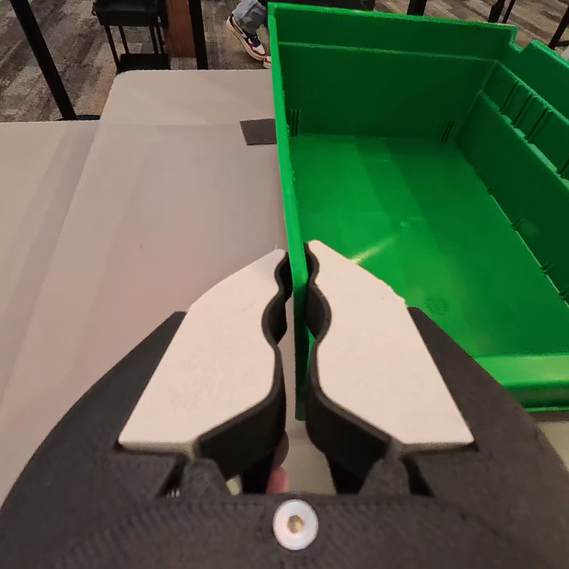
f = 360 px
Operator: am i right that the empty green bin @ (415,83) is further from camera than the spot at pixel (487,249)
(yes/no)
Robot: Yes.
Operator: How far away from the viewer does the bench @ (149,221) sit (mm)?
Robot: 273 mm.
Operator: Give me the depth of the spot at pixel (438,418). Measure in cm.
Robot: 6.6 cm.
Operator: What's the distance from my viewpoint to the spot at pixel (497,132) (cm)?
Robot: 28.8 cm.
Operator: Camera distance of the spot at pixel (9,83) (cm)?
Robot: 198.3 cm.
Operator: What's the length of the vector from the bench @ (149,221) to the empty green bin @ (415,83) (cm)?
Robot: 25.5 cm.
